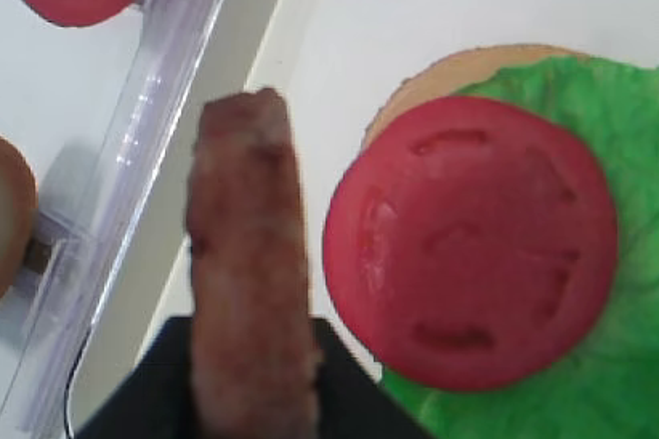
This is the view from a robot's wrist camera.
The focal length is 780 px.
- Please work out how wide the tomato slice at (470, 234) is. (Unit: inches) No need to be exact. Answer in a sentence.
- To grasp the tomato slice at (470, 234), the gripper must open about 3 inches.
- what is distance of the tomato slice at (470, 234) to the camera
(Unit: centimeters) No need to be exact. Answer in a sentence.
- The distance between the lens and the tomato slice at (470, 234) is 22 centimeters.
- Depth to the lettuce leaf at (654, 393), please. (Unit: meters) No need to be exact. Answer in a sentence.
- The range from the camera to the lettuce leaf at (654, 393) is 0.21 meters.
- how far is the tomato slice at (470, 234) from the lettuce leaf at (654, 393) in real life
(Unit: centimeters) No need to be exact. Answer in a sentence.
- Taking depth into account, the lettuce leaf at (654, 393) and the tomato slice at (470, 234) are 6 centimeters apart.
